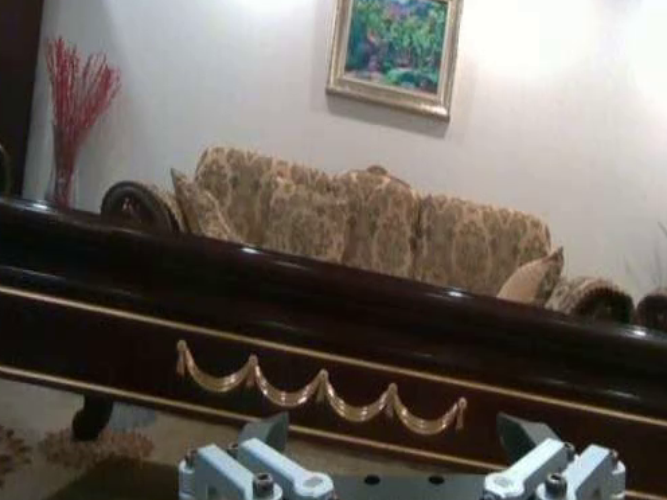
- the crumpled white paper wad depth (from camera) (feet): Can't see any crumpled white paper wad
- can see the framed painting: Yes
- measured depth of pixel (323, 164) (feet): 9.1
